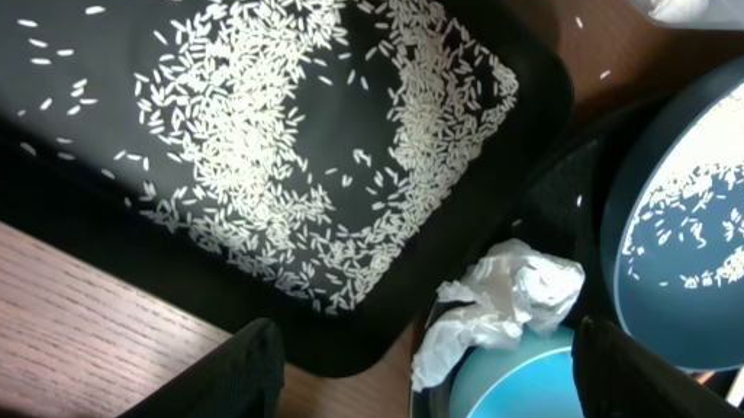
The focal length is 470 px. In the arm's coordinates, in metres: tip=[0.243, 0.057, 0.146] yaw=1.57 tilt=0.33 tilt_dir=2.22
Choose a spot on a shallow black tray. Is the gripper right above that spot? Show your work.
Shallow black tray: at (51, 196)
Spot straight below the gripper: (349, 168)
Error right in the image ≈ -0.126 m
Error up in the image ≈ -0.003 m
Image right, in the arm's axes = (cos(yaw), sin(yaw)) = (cos(1.57), sin(1.57)) = (0.001, 1.000)
Image up, in the arm's axes = (-sin(yaw), cos(yaw)) = (-1.000, 0.001)
Move = error right * image right + error up * image up = -0.126 * (0.001, 1.000) + (-0.003) * (-1.000, 0.001) = (0.003, -0.126) m
Goal = tip + move = (0.243, 0.057) + (0.003, -0.126) = (0.246, -0.069) m
Distance to move = sqrt(0.003^2 + (-0.126)^2) = 0.126 m
Lined up (within 0.02 m)? 0.126 >= 0.02, so no
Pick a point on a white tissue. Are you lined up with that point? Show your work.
White tissue: at (521, 285)
Spot straight below the gripper: (349, 168)
Error right in the image ≈ 0.083 m
Error up in the image ≈ -0.060 m
Image right, in the arm's axes = (cos(yaw), sin(yaw)) = (cos(1.57), sin(1.57)) = (0.001, 1.000)
Image up, in the arm's axes = (-sin(yaw), cos(yaw)) = (-1.000, 0.001)
Move = error right * image right + error up * image up = 0.083 * (0.001, 1.000) + (-0.060) * (-1.000, 0.001) = (0.060, 0.083) m
Goal = tip + move = (0.243, 0.057) + (0.060, 0.083) = (0.303, 0.140) m
Distance to move = sqrt(0.060^2 + 0.083^2) = 0.102 m
Lined up (within 0.02 m)? 0.102 >= 0.02, so no
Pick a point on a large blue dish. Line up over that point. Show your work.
Large blue dish: at (714, 327)
Spot straight below the gripper: (349, 168)
Error right in the image ≈ 0.228 m
Error up in the image ≈ -0.115 m
Image right, in the arm's axes = (cos(yaw), sin(yaw)) = (cos(1.57), sin(1.57)) = (0.001, 1.000)
Image up, in the arm's axes = (-sin(yaw), cos(yaw)) = (-1.000, 0.001)
Move = error right * image right + error up * image up = 0.228 * (0.001, 1.000) + (-0.115) * (-1.000, 0.001) = (0.115, 0.228) m
Goal = tip + move = (0.243, 0.057) + (0.115, 0.228) = (0.358, 0.285) m
Distance to move = sqrt(0.115^2 + 0.228^2) = 0.255 m
Lined up before moving (within 0.02 m)? 0.255 >= 0.02, so no
